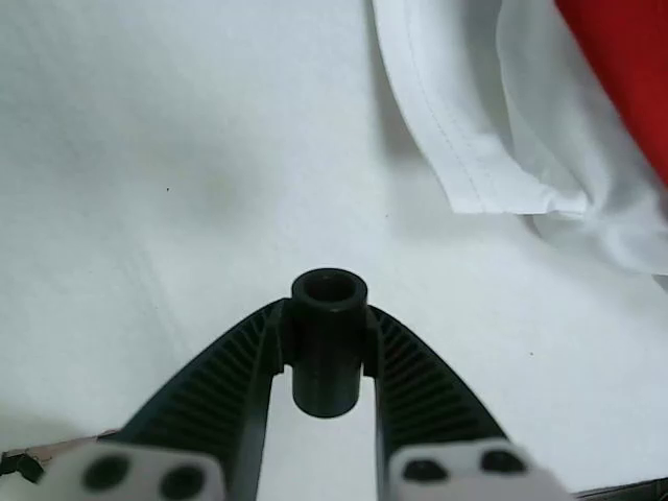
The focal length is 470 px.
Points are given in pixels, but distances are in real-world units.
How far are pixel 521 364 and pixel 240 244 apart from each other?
138mm

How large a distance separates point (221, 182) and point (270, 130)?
0.093 ft

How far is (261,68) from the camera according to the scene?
6.77 inches

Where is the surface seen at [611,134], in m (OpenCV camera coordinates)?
(0.080, -0.035, 0.141)

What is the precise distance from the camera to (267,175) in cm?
18.6

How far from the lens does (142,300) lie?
204mm

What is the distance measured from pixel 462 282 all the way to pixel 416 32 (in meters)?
0.101

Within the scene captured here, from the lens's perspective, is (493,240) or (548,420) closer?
(493,240)

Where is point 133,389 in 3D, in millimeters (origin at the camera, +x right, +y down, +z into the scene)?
(-98, 64, 219)

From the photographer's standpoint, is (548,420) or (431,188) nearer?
(431,188)

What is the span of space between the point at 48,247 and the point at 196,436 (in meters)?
0.150

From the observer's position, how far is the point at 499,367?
218 mm

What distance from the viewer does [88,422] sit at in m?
0.226

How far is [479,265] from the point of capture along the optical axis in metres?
0.200

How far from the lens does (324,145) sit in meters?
0.182

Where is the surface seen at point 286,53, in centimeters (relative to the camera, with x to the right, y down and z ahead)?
(-2.1, -7.1, 17.0)

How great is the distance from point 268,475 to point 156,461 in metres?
0.181

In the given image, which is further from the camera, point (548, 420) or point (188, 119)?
point (548, 420)

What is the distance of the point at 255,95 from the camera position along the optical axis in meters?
0.175

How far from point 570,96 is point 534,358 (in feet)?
0.404

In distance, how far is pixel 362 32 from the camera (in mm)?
168
